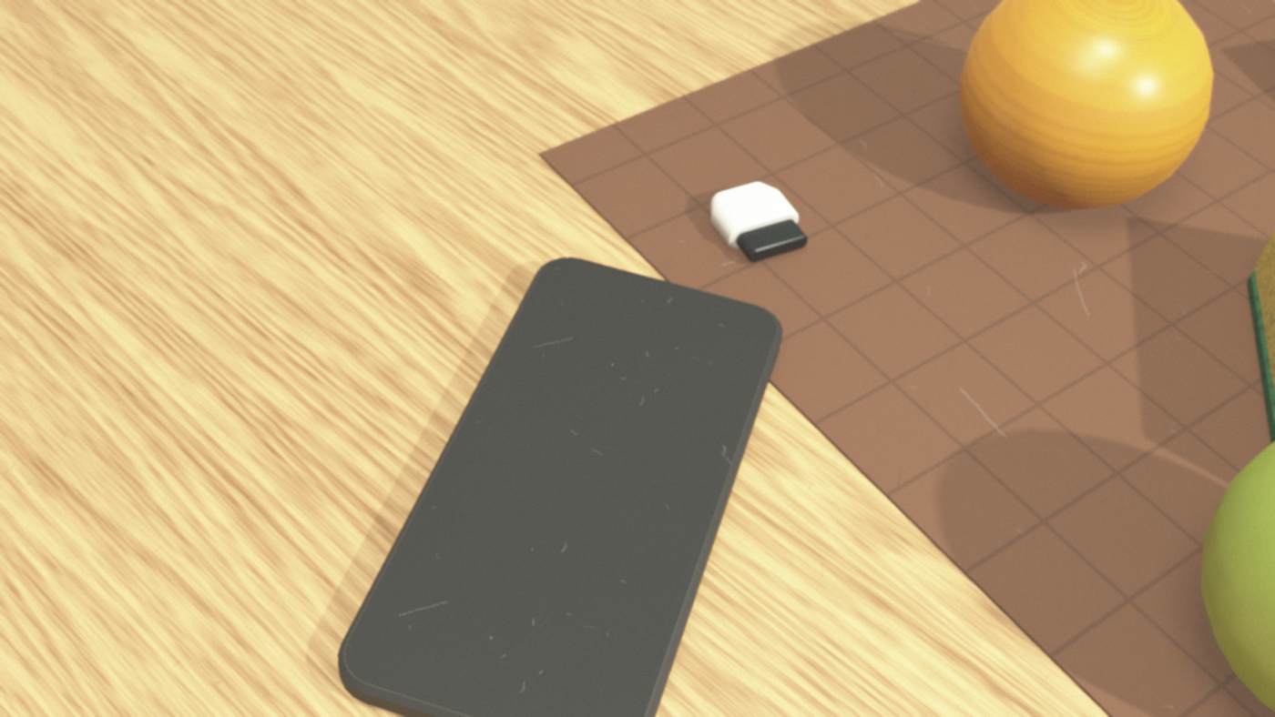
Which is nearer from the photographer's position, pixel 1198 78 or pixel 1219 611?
pixel 1219 611

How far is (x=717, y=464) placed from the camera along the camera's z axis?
1.307 ft

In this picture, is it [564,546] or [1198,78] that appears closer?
[564,546]

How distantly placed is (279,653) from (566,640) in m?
0.071

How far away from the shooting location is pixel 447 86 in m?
0.518

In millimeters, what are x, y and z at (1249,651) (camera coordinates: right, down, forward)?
(142, 68, 340)

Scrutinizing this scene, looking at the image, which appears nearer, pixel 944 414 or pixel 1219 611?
pixel 1219 611

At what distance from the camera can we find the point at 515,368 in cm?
41.7

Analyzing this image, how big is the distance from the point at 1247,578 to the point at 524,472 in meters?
0.180

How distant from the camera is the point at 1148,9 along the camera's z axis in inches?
17.74

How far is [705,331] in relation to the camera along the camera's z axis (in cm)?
43.2

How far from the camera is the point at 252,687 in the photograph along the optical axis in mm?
353

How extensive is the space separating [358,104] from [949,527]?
250 mm

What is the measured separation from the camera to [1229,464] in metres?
0.422

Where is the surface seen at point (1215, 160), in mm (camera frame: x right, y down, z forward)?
(204, -70, 518)

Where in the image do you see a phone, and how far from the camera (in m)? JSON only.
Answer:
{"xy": [569, 506], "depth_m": 0.385}

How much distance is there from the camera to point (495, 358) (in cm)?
41.9
